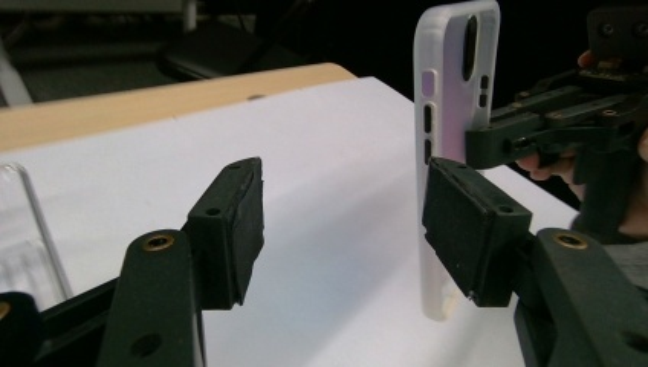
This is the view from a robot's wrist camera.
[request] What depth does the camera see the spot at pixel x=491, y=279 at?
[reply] In camera coordinates, the spot at pixel x=491, y=279 has a depth of 7.7 cm.
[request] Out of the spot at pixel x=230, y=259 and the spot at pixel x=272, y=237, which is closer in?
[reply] Of the spot at pixel x=230, y=259 and the spot at pixel x=272, y=237, the lower depth value goes to the spot at pixel x=230, y=259.
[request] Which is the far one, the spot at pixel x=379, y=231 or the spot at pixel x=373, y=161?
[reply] Given the spot at pixel x=379, y=231 and the spot at pixel x=373, y=161, the farther one from the lens is the spot at pixel x=373, y=161.
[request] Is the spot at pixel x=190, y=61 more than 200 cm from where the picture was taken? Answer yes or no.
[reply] No
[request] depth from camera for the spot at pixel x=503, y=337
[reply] In camera coordinates, the spot at pixel x=503, y=337 has a depth of 29.5 cm.
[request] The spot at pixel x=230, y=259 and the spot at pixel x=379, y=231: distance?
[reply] The spot at pixel x=230, y=259 and the spot at pixel x=379, y=231 sit about 28.5 cm from each other.
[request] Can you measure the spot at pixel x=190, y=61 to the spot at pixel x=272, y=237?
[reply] The spot at pixel x=190, y=61 and the spot at pixel x=272, y=237 are 77.1 cm apart.
